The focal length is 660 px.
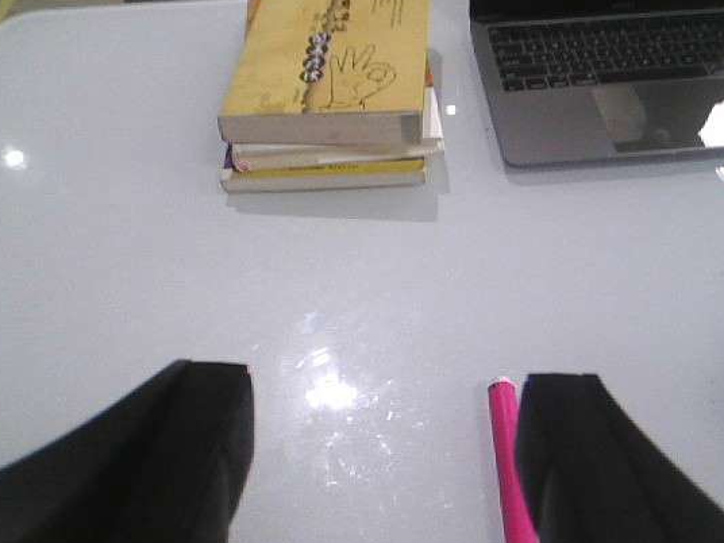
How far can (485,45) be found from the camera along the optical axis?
59.5 cm

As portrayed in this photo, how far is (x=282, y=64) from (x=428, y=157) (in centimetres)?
13.1

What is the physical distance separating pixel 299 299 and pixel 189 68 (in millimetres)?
295

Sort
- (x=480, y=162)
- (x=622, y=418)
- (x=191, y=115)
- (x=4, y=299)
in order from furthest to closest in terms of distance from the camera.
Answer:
(x=191, y=115) → (x=480, y=162) → (x=4, y=299) → (x=622, y=418)

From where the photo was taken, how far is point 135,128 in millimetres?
564

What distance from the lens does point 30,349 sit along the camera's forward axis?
429mm

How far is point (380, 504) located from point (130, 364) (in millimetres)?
178

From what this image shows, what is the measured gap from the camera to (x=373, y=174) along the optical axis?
0.49m

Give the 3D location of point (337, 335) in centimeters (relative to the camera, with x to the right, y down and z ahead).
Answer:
(-1.6, 4.0, 41.8)

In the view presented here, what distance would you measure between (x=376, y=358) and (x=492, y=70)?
0.30 m

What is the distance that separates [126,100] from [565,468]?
581mm

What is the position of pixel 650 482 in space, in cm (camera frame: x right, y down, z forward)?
(3.6, 2.6, 8.2)

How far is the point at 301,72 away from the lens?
49.2 cm

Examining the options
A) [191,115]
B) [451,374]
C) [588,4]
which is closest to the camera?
[451,374]

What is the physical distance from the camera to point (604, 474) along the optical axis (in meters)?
0.08

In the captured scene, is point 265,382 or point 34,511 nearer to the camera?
point 34,511

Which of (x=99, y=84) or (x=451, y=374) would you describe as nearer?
(x=451, y=374)

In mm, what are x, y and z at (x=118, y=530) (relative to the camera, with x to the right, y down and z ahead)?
(-28, 30, 79)

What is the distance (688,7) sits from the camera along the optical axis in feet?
2.01

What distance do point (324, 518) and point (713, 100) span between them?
439 mm

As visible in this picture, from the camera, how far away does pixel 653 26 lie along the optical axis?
1.959 ft

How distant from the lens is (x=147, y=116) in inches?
22.59

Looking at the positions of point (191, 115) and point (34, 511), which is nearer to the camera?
point (34, 511)
